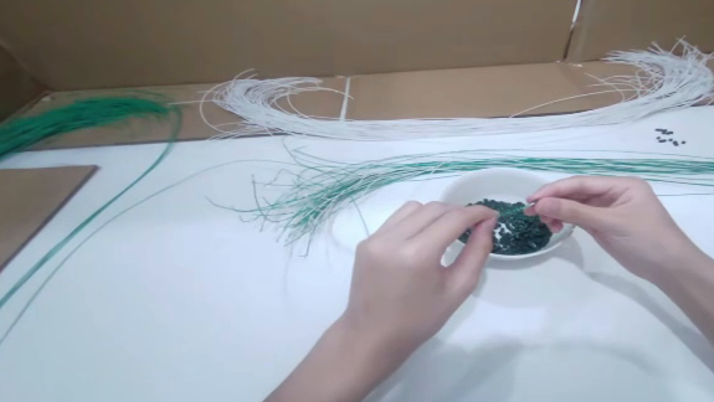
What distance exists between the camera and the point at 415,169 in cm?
42.5

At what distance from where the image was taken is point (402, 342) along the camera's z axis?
218 millimetres

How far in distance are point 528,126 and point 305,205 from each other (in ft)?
0.926

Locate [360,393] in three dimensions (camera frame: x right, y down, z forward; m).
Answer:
(0.005, 0.127, 0.225)

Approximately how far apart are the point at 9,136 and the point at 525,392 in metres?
0.679

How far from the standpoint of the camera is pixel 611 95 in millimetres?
446

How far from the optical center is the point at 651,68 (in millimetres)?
468

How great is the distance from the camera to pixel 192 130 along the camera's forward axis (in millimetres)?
545

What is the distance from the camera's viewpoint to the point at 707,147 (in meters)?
0.362

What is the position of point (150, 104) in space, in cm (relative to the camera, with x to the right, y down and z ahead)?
(-27.7, -18.0, 59.7)

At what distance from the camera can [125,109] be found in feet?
1.959

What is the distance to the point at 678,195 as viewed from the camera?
329 mm

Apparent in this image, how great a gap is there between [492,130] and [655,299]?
28.1 centimetres

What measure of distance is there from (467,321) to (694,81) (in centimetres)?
49.8

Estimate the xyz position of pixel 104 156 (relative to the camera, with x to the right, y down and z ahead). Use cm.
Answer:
(-29.1, -7.5, 54.2)

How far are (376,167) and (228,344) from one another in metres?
0.234

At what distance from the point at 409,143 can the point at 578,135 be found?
7.99 inches

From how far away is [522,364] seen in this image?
0.275 meters
